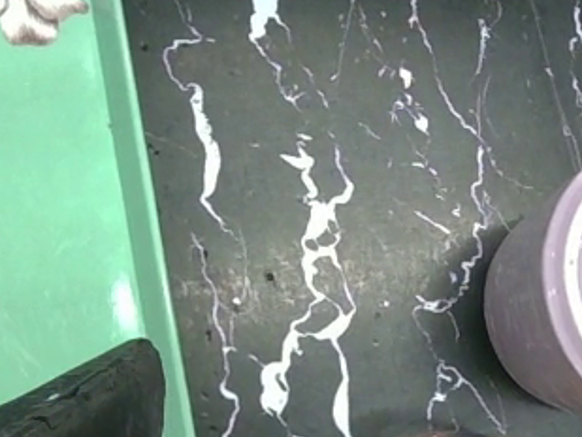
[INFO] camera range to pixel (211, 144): 0.35 metres
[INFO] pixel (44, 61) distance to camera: 0.34 metres
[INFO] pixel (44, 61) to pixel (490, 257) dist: 0.20 metres
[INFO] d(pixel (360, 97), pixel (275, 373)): 0.12 metres
